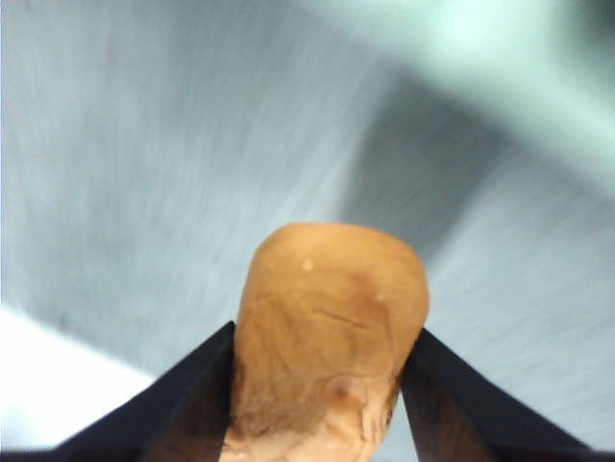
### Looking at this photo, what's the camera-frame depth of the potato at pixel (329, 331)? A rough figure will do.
The camera is 10 cm from the potato at pixel (329, 331).

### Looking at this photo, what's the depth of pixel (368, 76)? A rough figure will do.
The camera is 19 cm from pixel (368, 76).

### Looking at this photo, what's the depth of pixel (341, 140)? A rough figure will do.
The camera is 20 cm from pixel (341, 140).

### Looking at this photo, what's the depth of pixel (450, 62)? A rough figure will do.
The camera is 18 cm from pixel (450, 62).

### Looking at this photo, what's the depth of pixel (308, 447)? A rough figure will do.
The camera is 10 cm from pixel (308, 447).

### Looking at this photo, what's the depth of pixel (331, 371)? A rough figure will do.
The camera is 10 cm from pixel (331, 371).

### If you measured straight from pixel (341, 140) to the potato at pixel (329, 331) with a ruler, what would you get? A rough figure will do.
Close to 12 cm.

